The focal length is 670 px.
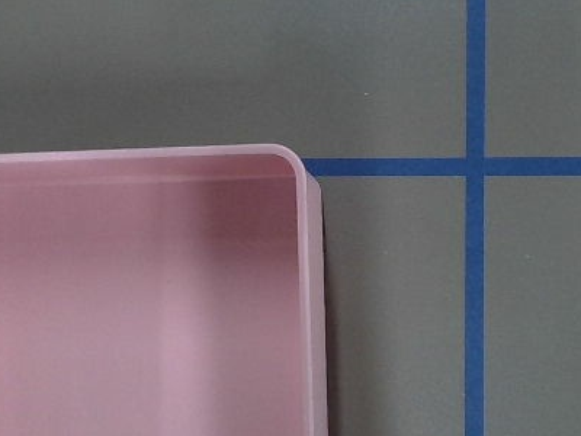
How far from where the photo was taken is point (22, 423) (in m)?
0.419

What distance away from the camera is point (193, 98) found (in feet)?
1.295

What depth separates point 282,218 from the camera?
0.385 m

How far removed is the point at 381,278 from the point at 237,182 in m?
0.099

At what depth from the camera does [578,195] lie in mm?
355

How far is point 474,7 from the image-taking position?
362mm

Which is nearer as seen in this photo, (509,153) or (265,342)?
(509,153)

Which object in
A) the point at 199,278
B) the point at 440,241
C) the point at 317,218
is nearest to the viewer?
the point at 317,218

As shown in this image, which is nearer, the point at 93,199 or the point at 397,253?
the point at 397,253

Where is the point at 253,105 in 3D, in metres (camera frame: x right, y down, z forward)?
(-0.021, -0.065, 0.388)

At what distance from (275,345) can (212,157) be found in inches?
5.29

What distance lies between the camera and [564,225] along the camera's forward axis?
358mm

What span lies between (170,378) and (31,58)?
20.9 centimetres

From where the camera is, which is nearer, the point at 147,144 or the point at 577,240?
the point at 577,240

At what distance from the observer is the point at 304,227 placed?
0.919 feet

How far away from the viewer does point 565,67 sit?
35.4cm

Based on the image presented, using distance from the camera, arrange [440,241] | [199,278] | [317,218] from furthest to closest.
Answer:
[199,278], [440,241], [317,218]

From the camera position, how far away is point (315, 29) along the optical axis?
0.379 metres

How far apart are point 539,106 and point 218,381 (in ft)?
0.780

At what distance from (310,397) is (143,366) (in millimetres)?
153

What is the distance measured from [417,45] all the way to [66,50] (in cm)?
21.0

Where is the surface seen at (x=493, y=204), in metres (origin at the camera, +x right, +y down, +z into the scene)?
(0.112, -0.008, 0.364)

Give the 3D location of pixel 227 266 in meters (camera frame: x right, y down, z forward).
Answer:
(-0.036, 0.028, 0.392)
